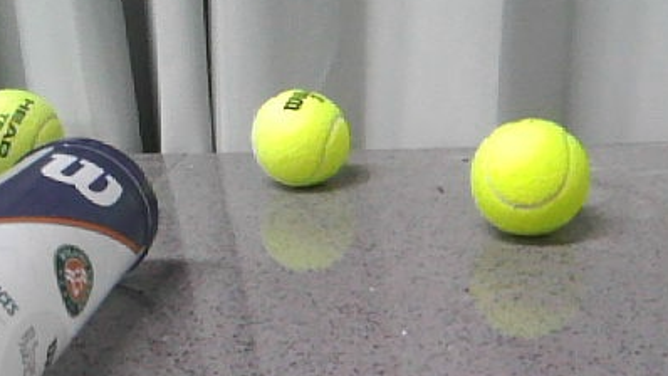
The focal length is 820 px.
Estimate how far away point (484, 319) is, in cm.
37.5
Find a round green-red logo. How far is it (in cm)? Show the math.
Position in the image: (76, 274)
Edges: (71, 246), (79, 313)
Size in pixels = sqrt((79 - 71)**2 + (313 - 246)**2) = 67 px
True size ~ 2.8 cm
Distance = focal length * true size / size in pixels = 820 * 2.8 / 67 = 34.3 cm
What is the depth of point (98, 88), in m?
0.681
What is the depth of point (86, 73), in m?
0.677
